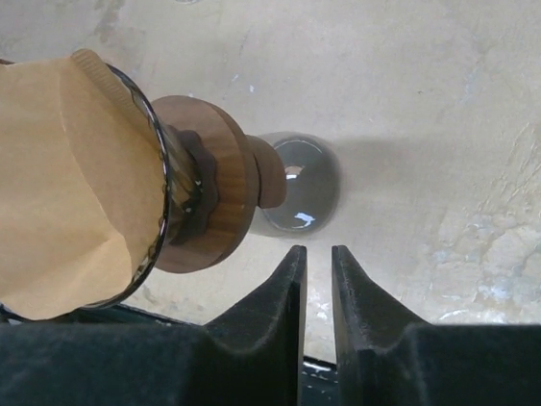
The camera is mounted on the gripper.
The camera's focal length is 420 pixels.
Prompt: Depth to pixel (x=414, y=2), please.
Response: 304 millimetres

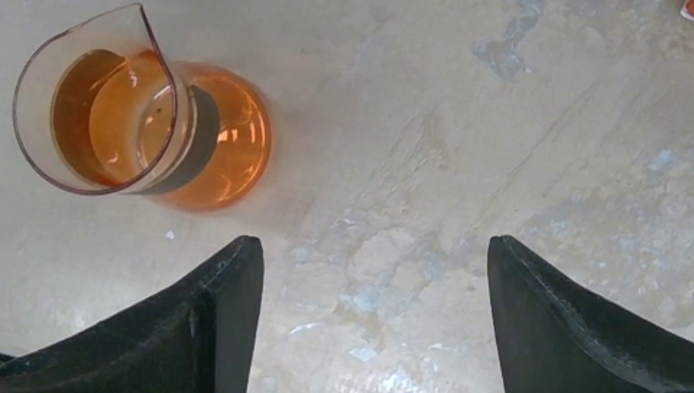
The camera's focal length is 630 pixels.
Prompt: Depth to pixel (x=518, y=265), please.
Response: 117 millimetres

